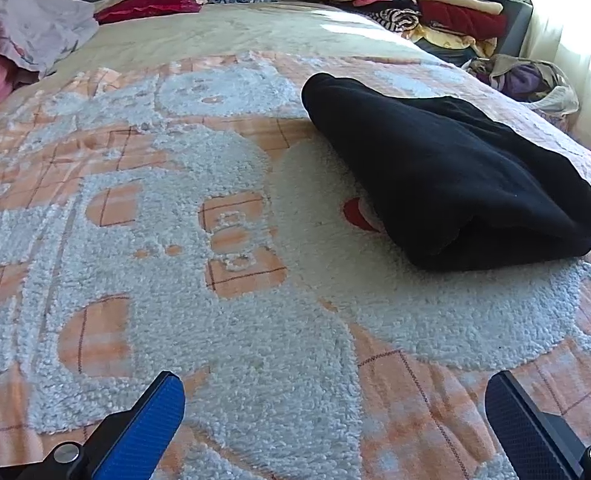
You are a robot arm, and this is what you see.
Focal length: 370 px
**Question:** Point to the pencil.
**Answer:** This photo doesn't show any pencil.

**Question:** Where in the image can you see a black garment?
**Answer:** <448, 174>

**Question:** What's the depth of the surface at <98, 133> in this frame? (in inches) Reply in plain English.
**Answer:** Looks like 14.0 inches.

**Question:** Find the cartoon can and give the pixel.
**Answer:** I can't tell, because I don't see any cartoon can.

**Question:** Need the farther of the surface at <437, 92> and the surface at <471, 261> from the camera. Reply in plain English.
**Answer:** The surface at <437, 92> lies farther out.

